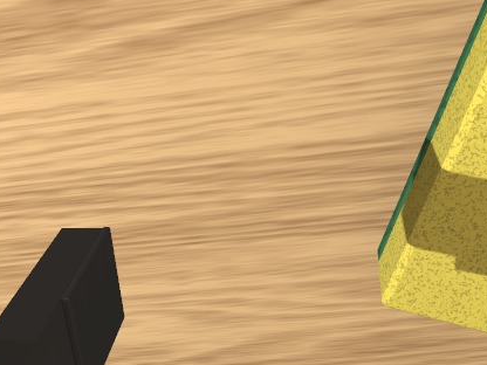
[request] Looking at the gripper, is the surface at <367, 188> off to its left or its right?
[A] right
[B] left
[reply] [A]
[request] Compute the distance from the fingertips to the surface at <166, 109>.
[A] 3.2 cm
[B] 5.5 cm
[C] 9.4 cm
[reply] [C]
[request] Would you say the surface at <27, 248> is less than 20 cm from the gripper's fingertips?
[A] Yes
[B] No
[reply] [A]
